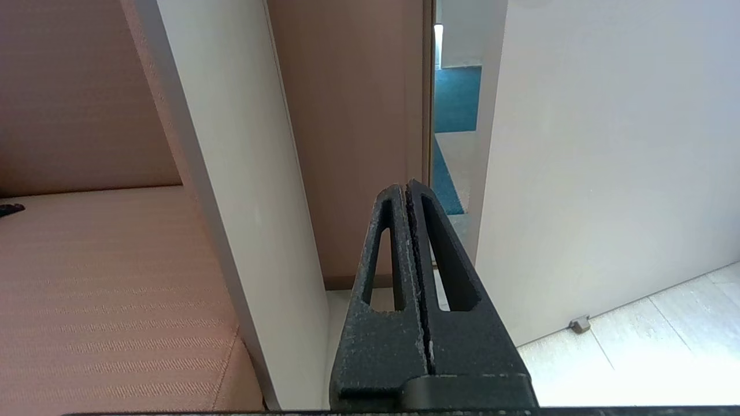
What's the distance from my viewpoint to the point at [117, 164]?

roughly 74.2 centimeters

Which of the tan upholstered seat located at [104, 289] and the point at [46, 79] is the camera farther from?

the point at [46, 79]

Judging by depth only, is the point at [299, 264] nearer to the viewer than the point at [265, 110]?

no

